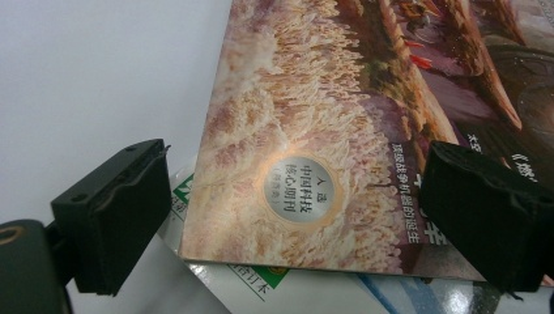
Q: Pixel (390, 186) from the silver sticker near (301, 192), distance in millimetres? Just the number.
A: 33
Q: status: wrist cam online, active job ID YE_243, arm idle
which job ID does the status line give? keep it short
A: YE_243
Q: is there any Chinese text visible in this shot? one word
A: Yes
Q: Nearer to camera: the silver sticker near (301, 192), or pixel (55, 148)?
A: silver sticker near (301, 192)
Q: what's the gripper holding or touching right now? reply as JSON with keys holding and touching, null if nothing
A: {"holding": null, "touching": null}
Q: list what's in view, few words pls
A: magazines, white surface, black gripper jaws
